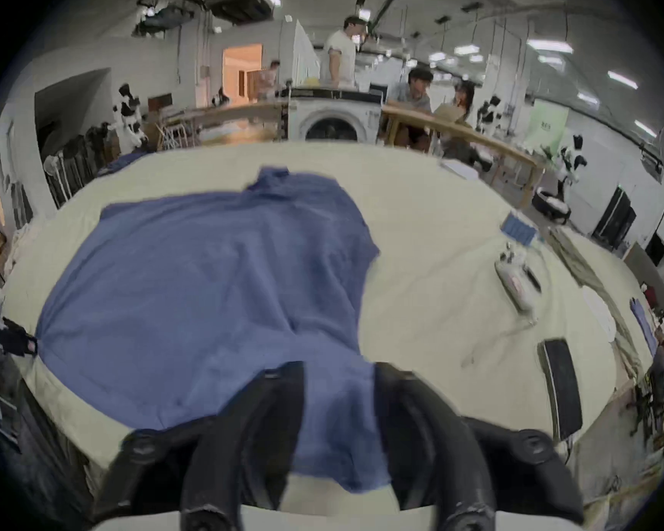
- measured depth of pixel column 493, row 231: 43 centimeters.
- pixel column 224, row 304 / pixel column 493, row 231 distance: 57 centimeters.
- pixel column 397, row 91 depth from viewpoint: 159 centimeters.
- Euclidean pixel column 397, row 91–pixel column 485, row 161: 255 centimeters.
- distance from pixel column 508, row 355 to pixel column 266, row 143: 104 centimeters.
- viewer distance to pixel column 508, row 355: 20 centimeters.
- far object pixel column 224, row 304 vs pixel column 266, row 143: Pixel column 266, row 143.
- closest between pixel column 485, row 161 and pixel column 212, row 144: Pixel column 212, row 144.
